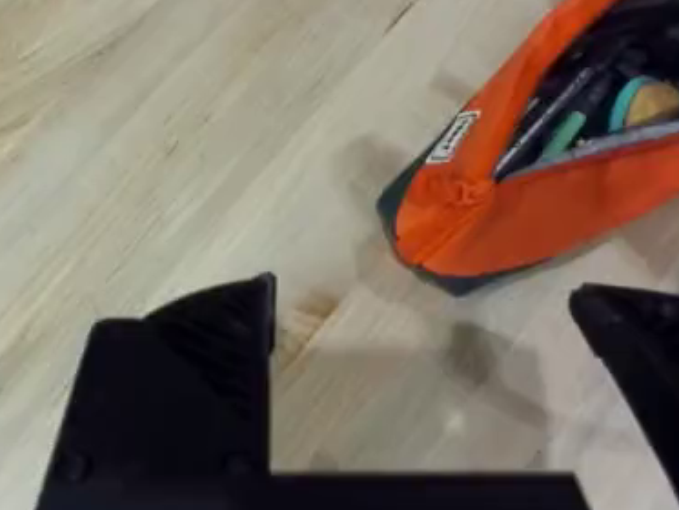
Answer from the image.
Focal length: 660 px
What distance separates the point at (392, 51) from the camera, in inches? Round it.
Roughly 17in.

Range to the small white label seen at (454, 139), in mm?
Roughly 377mm.

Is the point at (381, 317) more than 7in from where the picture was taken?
Yes.

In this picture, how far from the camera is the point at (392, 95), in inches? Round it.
17in from the camera.

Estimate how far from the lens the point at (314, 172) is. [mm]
419mm, roughly.

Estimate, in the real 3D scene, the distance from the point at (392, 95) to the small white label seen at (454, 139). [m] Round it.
It comes to 0.07m.

